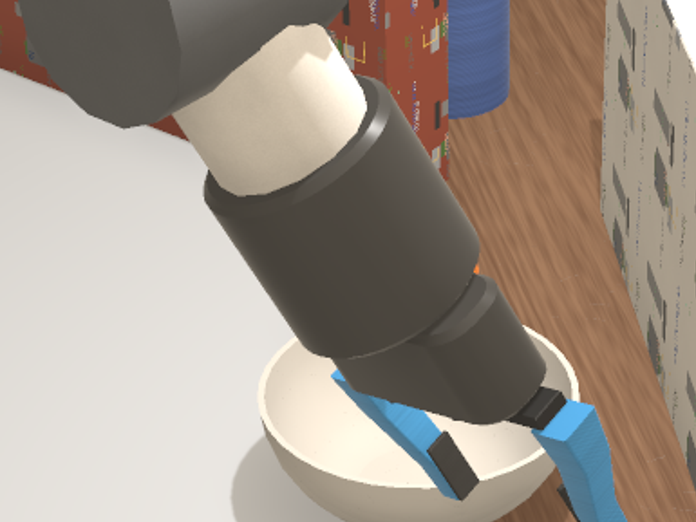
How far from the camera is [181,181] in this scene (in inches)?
54.87

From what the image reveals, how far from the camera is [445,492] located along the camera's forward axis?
970 millimetres

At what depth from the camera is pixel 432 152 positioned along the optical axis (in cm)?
136.5

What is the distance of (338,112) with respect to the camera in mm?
827

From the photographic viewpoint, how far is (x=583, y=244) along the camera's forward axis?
1327 mm
